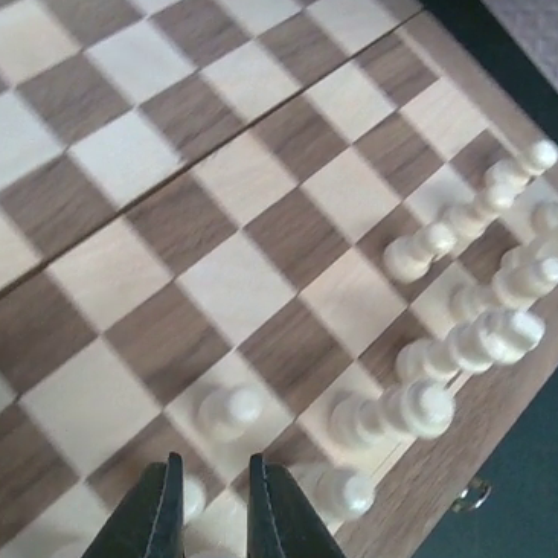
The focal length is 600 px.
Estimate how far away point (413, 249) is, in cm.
20.4
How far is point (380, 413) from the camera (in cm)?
16.7
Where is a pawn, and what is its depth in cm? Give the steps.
Location: (410, 255)
Endpoints: (412, 235), (428, 267)
Size in the image = √((428 − 412)² + (267 − 235)²) = 36 px
Real size ≈ 1.3 cm
Depth = focal length × real size / size in the image = 600 × 1.3 / 36 = 21.7 cm
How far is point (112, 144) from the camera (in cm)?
20.7
